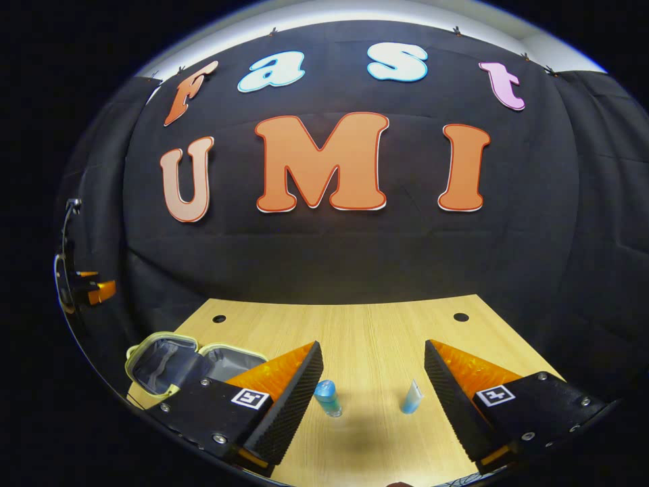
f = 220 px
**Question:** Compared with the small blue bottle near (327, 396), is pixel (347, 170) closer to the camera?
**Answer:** nope

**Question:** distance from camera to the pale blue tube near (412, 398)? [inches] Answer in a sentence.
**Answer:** The camera is 10.6 inches from the pale blue tube near (412, 398).

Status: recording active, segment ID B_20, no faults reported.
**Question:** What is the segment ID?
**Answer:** The segment ID is B_20.

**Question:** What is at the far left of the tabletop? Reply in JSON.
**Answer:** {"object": "open case with yellowish trim"}

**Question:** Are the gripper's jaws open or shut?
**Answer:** Open, with a gap between

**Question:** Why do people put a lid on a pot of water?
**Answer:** A lid traps heat, so the water boils sooner.

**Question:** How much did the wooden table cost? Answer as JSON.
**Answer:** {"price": null, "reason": "can't tell from the photo"}

